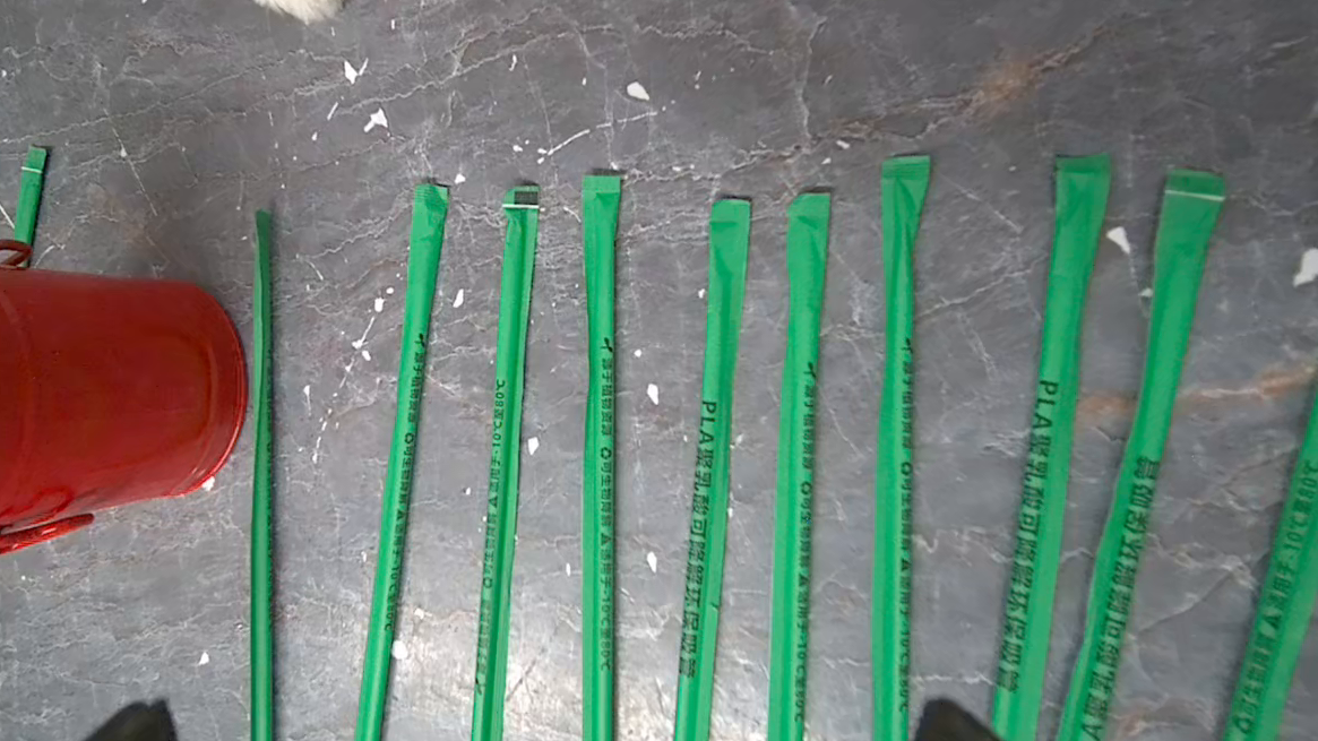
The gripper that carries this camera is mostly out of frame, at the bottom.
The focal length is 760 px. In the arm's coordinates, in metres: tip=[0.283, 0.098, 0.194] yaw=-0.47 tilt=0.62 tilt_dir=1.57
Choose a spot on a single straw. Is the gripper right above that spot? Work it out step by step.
Single straw: at (261, 506)
Going straight down, the gripper lands at: (717, 506)
Gap right in the picture ~ -0.190 m
Gap up in the picture ~ -0.010 m
Picture right, in the arm's axes = (cos(yaw), sin(yaw)) = (cos(-0.47), sin(-0.47)) = (0.892, -0.453)
Picture up, in the arm's axes = (-sin(yaw), cos(yaw)) = (0.453, 0.892)
Move = gap right * picture right + gap up * picture up = -0.190 * (0.892, -0.453) + (-0.010) * (0.453, 0.892) = (-0.174, 0.077) m
Goal = tip + move = (0.283, 0.098) + (-0.174, 0.077) = (0.109, 0.175) m
Distance to move = sqrt((-0.174)**2 + 0.077**2) = 0.190 m
Lined up (within 0.02 m)? 0.190 >= 0.02, so no
